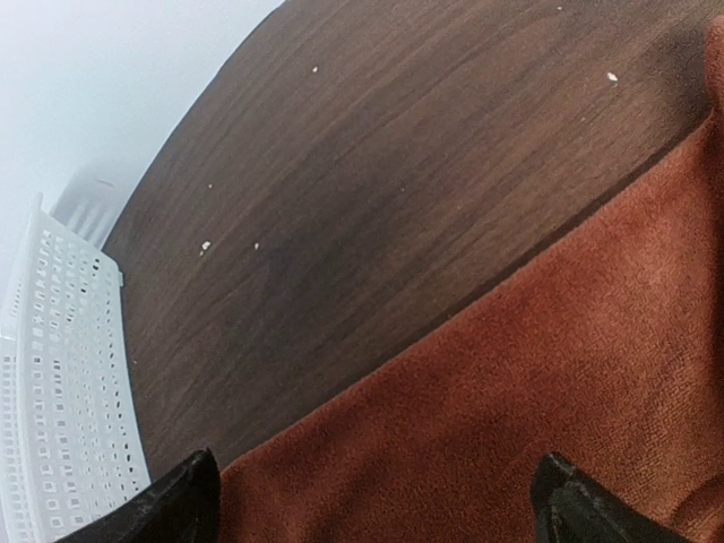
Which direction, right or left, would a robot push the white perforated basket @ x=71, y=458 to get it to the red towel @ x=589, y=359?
right

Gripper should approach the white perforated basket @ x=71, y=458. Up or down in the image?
down

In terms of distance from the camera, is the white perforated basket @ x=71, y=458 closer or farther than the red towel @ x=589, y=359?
farther

